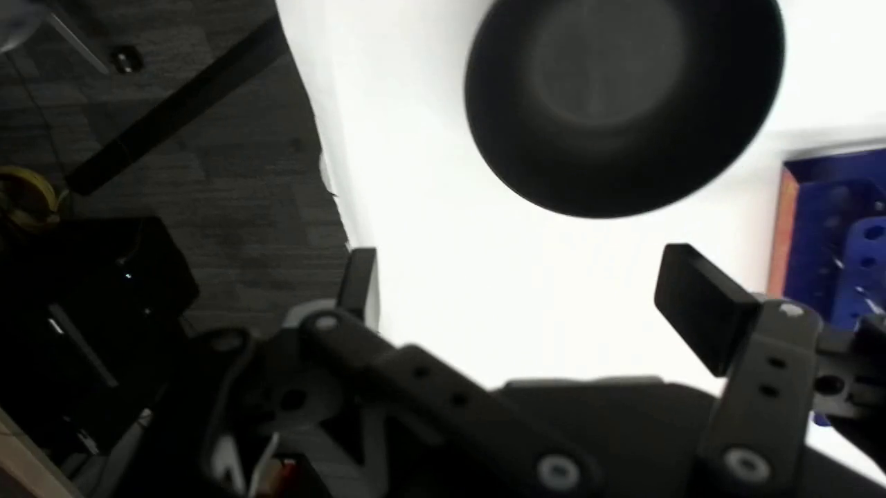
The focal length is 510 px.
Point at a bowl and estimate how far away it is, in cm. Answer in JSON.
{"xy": [609, 165], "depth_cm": 34.7}
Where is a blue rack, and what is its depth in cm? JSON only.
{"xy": [819, 235], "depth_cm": 33.2}
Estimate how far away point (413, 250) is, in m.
0.450
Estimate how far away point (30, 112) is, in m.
1.475
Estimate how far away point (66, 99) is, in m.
1.423
